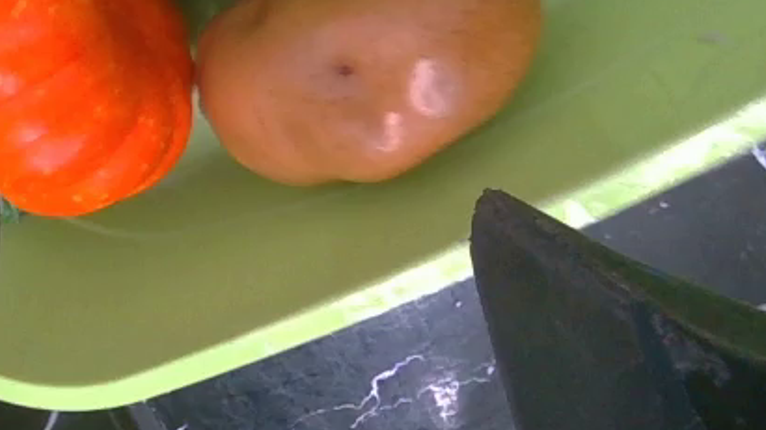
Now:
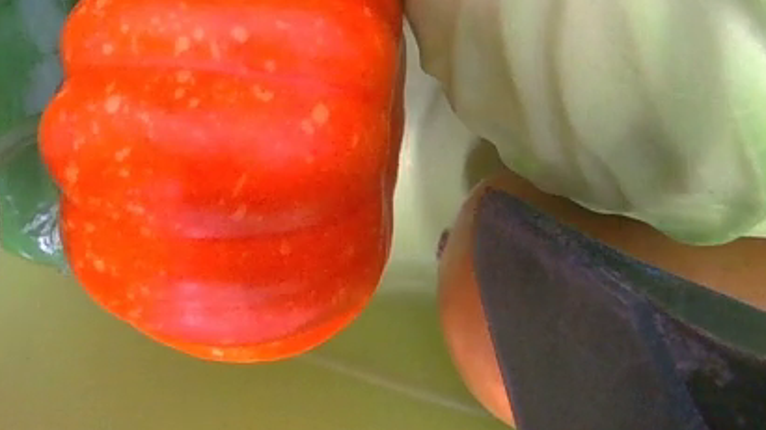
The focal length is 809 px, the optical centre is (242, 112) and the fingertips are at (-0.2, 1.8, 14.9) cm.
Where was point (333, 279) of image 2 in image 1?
[86, 101]
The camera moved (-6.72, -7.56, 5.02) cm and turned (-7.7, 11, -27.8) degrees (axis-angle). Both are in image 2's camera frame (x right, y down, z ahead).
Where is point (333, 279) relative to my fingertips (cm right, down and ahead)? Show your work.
In image 1: (86, 101)
Lens distortion: small
Corrected for the turn = (86, 101) rotated by (7.7, -11, 27.8) degrees = (-29, -124)
Disparity in y = -124 − 279 = -403 px
Pixels from centre = -124 − 112 = -236 px
Depth = (focal length × move down − pixels from centre × move ahead) ÷ disparity = (809 × (-7.56) − (-236) × 5.02) ÷ (-403) = (-6116.04 − (-1184.72)) ÷ (-403) = -4931.32 ÷ (-403) = 12.2 cm
Right of the camera = (x − centre x) × depth ÷ focal length = (333 − 242) × 12.2 ÷ 809 = 1.4 cm
Down from the camera = (y − centre y) × depth ÷ focal length = (279 − 112) × 12.2 ÷ 809 = 2.5 cm
Offset = (right, down, depth) − fingertips = (1.4, 2.5, 12.2) − (-0.2, 1.8, 14.9) = (1.6, 0.7, -2.7) cm
If I closed now, would that point be between the fingertips? maybe
